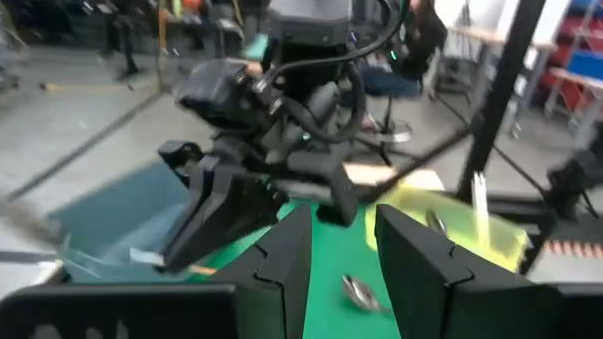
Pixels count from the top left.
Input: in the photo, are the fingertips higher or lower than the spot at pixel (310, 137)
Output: lower
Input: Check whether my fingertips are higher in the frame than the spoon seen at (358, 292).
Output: yes
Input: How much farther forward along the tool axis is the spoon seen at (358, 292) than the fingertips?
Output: 30.0 cm
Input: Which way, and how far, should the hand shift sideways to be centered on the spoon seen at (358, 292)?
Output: right 5.6 cm
